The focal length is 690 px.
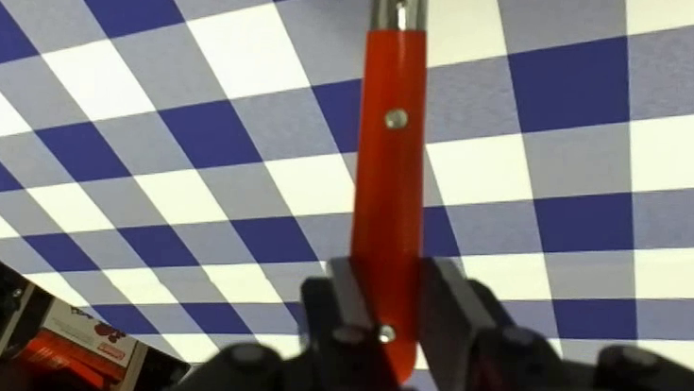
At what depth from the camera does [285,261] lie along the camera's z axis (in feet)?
1.389

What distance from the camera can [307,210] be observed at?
14.96 inches

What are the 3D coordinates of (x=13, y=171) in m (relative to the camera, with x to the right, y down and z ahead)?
(-0.200, -0.015, 0.397)

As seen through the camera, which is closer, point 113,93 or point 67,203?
point 113,93

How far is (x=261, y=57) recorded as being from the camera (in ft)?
0.990

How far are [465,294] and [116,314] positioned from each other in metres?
0.431

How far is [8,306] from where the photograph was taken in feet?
6.179

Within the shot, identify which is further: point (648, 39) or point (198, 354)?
point (198, 354)

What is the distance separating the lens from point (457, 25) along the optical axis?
0.908ft

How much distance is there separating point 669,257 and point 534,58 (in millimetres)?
144

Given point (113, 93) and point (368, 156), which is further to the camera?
point (113, 93)

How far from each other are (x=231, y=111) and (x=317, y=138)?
0.142ft

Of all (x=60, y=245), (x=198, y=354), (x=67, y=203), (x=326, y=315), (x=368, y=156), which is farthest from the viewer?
(x=198, y=354)

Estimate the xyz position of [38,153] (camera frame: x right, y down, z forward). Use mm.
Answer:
(-177, -24, 380)

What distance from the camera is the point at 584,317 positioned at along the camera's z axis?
41.6cm

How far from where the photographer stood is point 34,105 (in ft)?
1.145

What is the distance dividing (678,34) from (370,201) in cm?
16.4

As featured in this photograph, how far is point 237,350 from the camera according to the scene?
11.9cm

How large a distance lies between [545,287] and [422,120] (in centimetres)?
26.2

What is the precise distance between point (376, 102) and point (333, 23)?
5.20 inches

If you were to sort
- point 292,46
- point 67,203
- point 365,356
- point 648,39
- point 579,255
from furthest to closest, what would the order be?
1. point 67,203
2. point 579,255
3. point 292,46
4. point 648,39
5. point 365,356

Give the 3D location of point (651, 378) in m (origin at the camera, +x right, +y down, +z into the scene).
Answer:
(0.050, 0.031, 0.122)

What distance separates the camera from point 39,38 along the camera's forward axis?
1.025 ft
